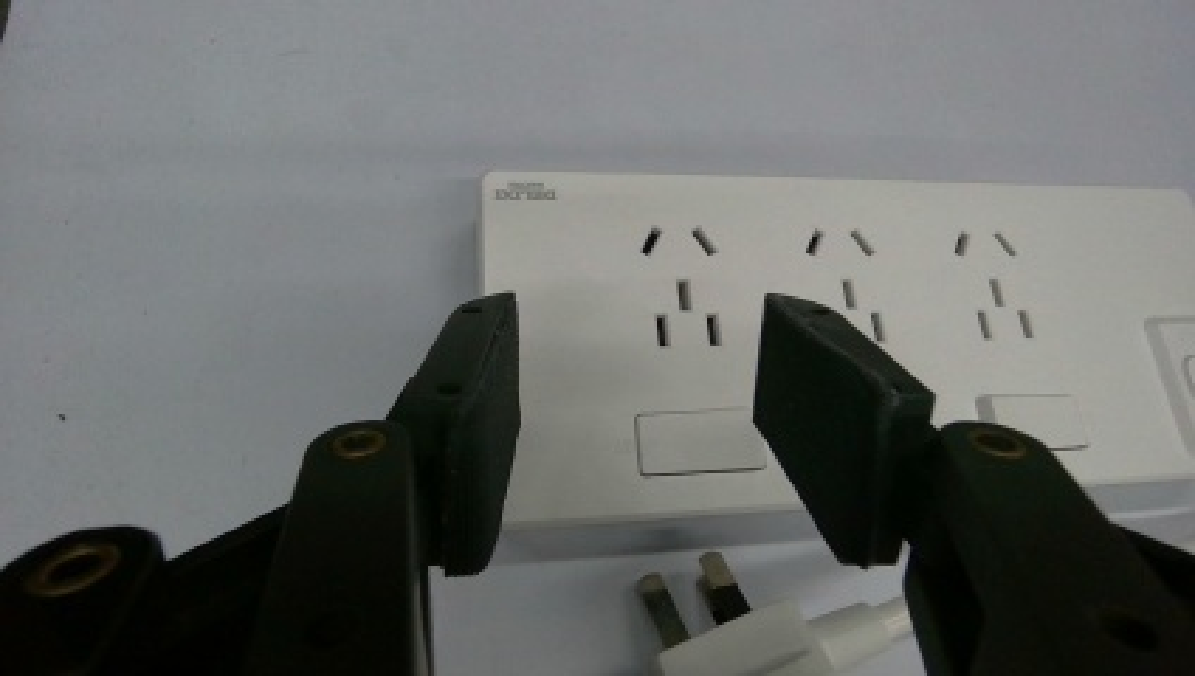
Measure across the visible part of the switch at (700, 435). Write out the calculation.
Actual span ≈ 1.3 cm
Edge pixels: (699, 413), (702, 472)
Span in the image = √((702 − 699)² + (472 − 413)²) = 59 px
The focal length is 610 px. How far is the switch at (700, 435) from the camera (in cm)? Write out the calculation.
Depth = focal length × actual span ÷ span in the image = 610 × 1.3 ÷ 59 = 13.4 cm
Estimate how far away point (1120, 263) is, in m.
0.170
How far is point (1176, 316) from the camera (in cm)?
16.7
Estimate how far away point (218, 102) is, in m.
0.169
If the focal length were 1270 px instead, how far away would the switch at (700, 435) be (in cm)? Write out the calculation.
Depth = focal length × actual span ÷ span in the image = 1270 × 1.3 ÷ 59 = 28.0 cm
